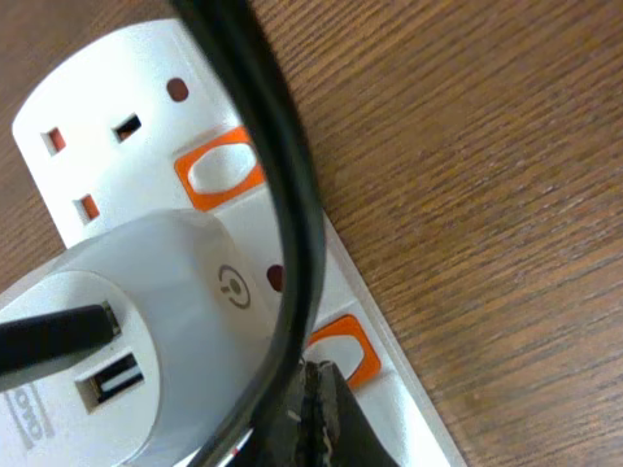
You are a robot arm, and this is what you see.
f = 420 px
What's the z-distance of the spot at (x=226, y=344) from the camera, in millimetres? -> 73 millimetres
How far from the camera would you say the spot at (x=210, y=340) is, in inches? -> 2.8 inches
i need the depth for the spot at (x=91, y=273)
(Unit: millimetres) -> 74 millimetres
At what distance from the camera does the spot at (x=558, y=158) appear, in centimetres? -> 10.4 centimetres
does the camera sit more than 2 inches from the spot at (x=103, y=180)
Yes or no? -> yes
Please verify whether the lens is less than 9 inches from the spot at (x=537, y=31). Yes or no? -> yes
